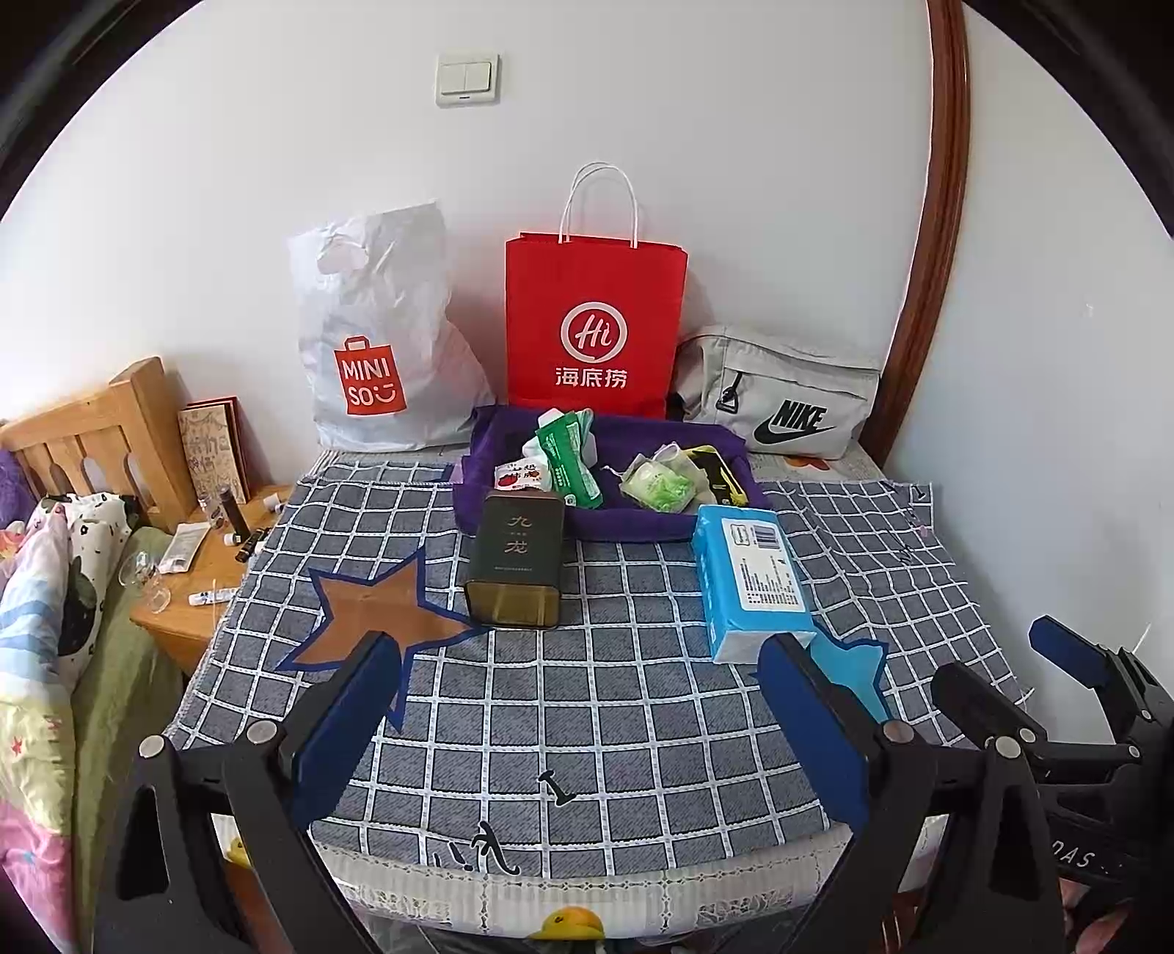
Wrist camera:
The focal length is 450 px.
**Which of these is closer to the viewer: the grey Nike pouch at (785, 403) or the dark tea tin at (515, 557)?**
dark tea tin

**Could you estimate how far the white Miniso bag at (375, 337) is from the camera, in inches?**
17.5

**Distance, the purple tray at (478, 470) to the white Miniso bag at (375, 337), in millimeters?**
197

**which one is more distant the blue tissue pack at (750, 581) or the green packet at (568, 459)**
green packet

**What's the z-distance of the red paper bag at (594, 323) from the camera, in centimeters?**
54.4

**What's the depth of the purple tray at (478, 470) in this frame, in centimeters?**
50.7

